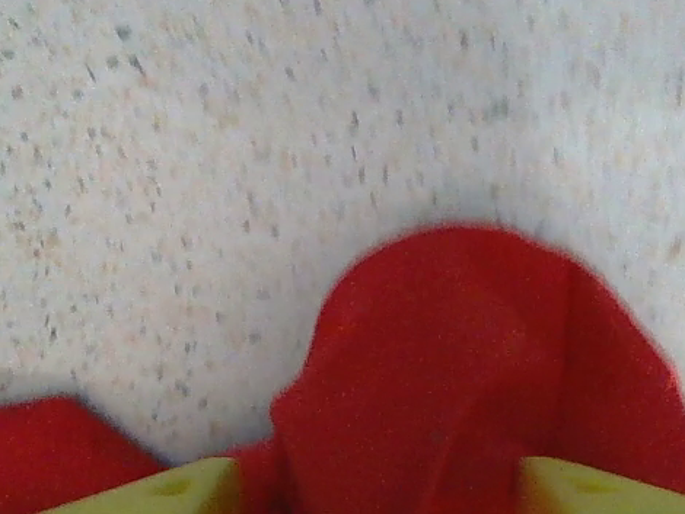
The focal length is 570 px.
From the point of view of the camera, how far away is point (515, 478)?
0.336ft

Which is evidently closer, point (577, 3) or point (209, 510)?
point (209, 510)

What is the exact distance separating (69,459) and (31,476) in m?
0.011

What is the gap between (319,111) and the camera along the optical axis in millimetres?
160

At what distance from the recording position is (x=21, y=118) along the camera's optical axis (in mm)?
176

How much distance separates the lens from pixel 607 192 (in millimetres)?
147

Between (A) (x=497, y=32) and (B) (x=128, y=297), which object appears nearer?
(A) (x=497, y=32)

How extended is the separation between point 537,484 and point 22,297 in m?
0.162

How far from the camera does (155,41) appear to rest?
0.549ft

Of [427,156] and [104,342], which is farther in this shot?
[104,342]

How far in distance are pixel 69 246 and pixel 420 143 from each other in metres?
0.109

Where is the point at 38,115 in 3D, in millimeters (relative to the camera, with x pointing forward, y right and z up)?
(175, -91, 42)

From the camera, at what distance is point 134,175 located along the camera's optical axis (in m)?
0.171

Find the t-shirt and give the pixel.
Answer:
[470,357]

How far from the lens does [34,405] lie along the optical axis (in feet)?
0.579

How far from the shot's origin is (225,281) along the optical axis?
0.167 m

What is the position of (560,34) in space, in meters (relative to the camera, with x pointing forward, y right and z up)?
(0.147, 0.057, 0.058)

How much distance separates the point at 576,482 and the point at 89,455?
0.137 metres
